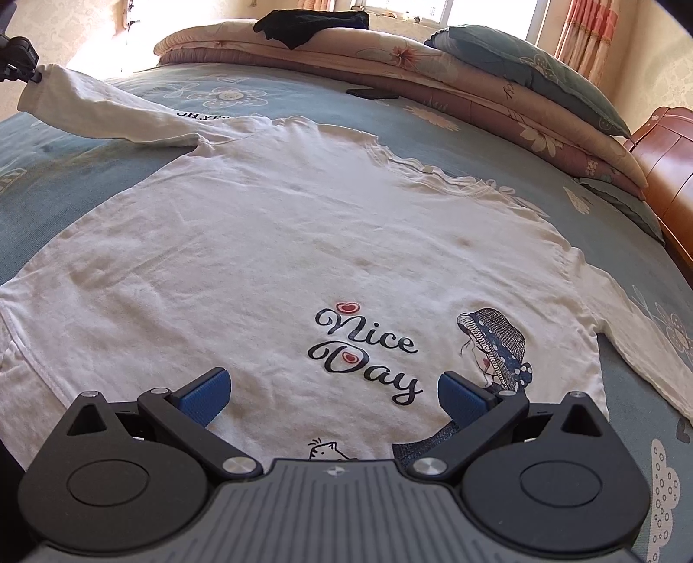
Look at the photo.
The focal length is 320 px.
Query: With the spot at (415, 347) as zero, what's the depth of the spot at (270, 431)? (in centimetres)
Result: -4.6 cm
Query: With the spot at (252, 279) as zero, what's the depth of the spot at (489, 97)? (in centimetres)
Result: 53.2 cm
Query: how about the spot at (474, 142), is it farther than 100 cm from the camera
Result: no
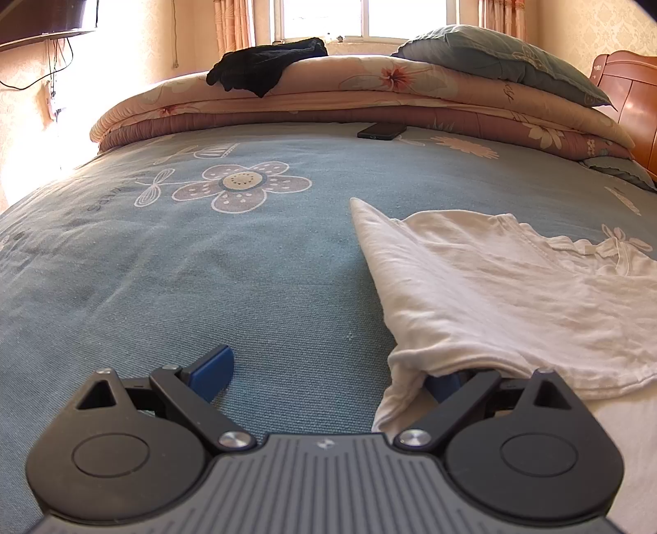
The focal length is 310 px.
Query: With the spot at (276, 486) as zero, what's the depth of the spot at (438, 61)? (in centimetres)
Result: 58.5 cm
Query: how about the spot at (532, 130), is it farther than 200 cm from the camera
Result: no
